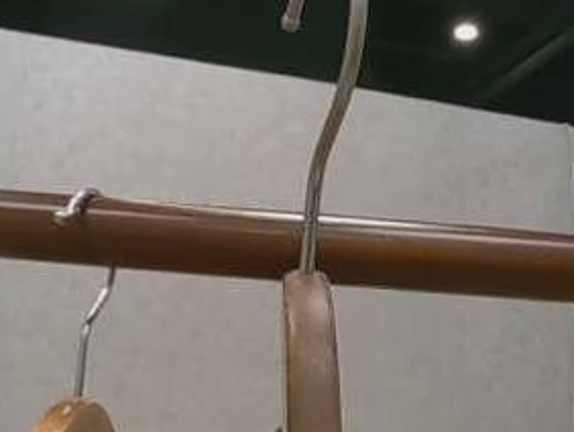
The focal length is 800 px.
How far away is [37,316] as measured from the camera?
967mm

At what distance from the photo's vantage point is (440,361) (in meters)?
1.049

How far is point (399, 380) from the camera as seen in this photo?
40.42 inches

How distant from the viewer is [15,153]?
946 mm

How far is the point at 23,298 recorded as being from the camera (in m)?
0.964

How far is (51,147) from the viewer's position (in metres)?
0.961

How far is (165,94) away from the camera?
3.330 ft

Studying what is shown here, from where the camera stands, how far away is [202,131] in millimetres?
1015

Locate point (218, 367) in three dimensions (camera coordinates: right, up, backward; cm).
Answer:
(-8.7, -19.3, -99.8)

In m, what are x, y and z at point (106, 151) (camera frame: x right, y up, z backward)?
(-0.220, 0.077, -0.977)

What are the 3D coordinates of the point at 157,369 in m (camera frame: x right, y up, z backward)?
(-0.164, -0.195, -0.996)

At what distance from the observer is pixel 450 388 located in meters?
1.047
